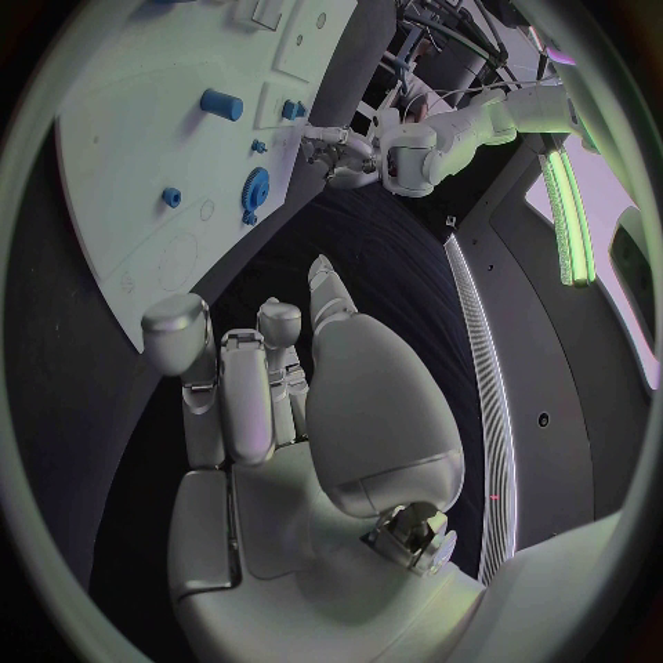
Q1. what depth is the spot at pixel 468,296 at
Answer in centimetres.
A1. about 198.6 centimetres

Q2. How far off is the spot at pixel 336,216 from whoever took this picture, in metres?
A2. about 1.291 metres

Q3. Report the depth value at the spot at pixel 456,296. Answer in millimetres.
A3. about 2003 millimetres

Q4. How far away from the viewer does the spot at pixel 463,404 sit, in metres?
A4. about 1.141 metres

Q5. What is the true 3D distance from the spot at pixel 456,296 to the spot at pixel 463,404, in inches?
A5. about 52.0 inches

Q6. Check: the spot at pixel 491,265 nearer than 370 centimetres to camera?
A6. yes

